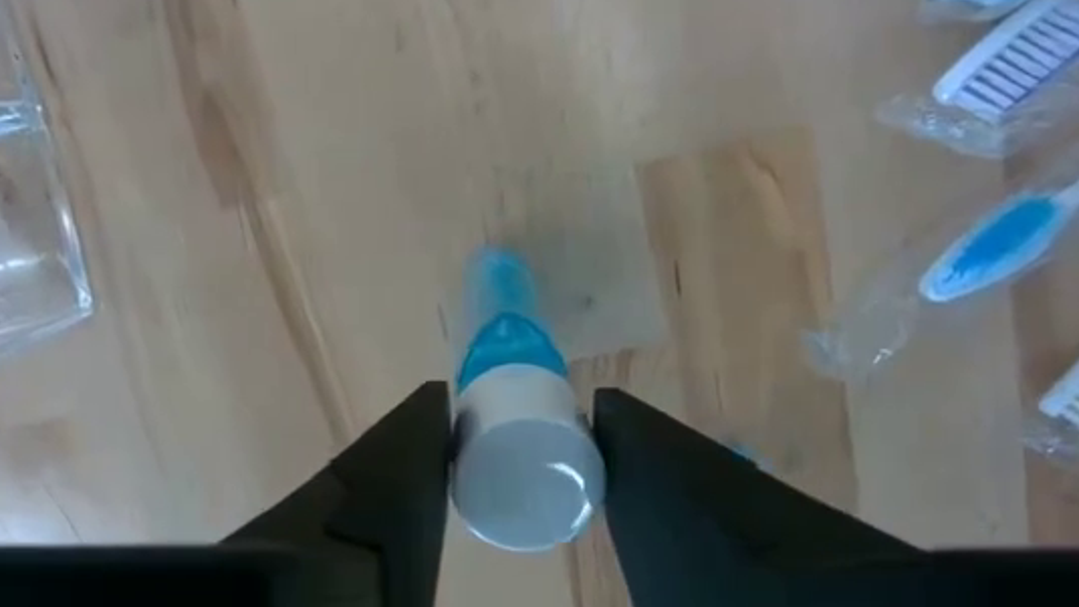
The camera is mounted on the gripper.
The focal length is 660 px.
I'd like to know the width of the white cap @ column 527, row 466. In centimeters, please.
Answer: approx. 2.0 centimeters
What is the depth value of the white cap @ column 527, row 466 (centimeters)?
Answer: approx. 9.1 centimeters
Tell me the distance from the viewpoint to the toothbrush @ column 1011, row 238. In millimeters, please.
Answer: approx. 151 millimeters
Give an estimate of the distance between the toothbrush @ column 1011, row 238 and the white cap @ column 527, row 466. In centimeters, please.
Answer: approx. 13.8 centimeters
